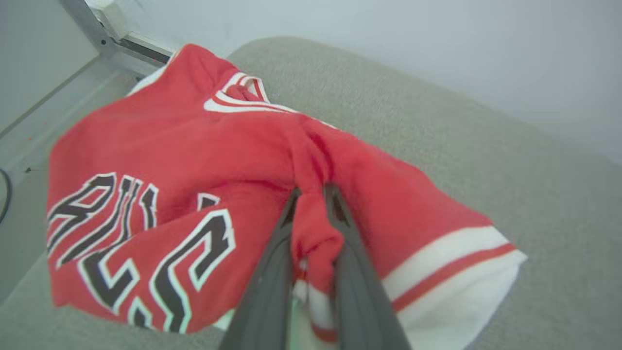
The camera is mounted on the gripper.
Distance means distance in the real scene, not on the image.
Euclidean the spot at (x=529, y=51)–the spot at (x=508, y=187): 0.238 m
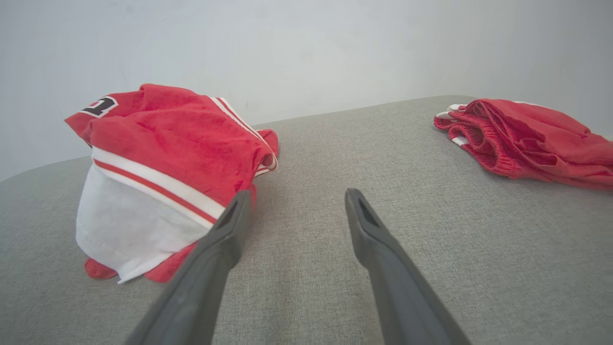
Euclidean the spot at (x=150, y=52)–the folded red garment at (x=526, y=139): 0.705 m
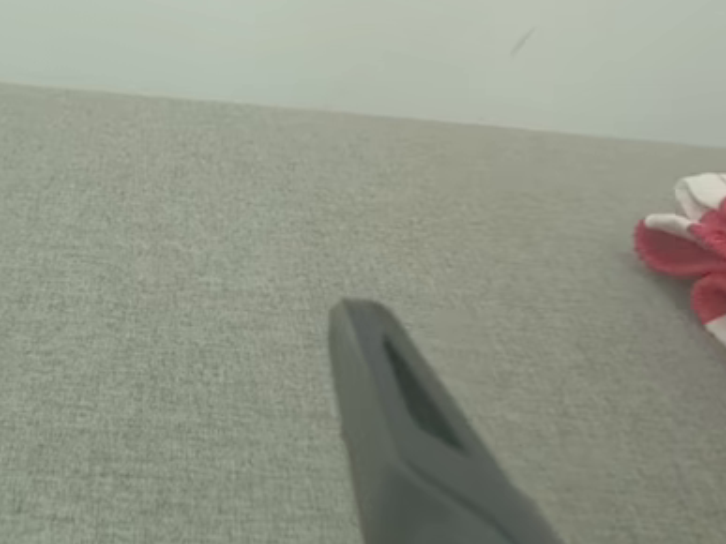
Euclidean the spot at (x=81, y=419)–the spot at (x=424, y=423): 0.161 m
